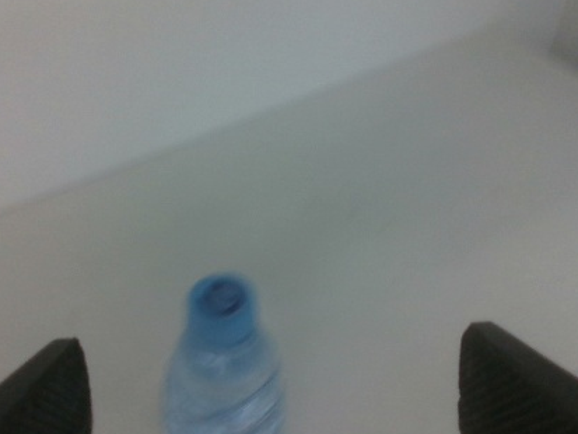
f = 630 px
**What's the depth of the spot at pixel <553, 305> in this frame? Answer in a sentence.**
The estimated depth of the spot at pixel <553, 305> from the camera is 49.0 cm.

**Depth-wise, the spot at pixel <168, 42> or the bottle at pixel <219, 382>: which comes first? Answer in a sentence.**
Between the spot at pixel <168, 42> and the bottle at pixel <219, 382>, the one more in the foreground is the bottle at pixel <219, 382>.

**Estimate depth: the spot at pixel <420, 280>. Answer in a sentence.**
The range from the camera to the spot at pixel <420, 280> is 50.6 cm.

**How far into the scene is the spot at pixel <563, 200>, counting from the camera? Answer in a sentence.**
The z-distance from the camera to the spot at pixel <563, 200> is 57.5 cm.

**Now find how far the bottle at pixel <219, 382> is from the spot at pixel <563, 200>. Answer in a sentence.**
The direct distance between the spot at pixel <563, 200> and the bottle at pixel <219, 382> works out to 40.6 cm.

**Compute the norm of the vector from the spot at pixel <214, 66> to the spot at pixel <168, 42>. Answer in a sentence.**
The 3D distance between the spot at pixel <214, 66> and the spot at pixel <168, 42> comes to 5.7 cm.

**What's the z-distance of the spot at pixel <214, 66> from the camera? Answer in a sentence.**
Relative to the camera, the spot at pixel <214, 66> sits at a depth of 59.7 cm.

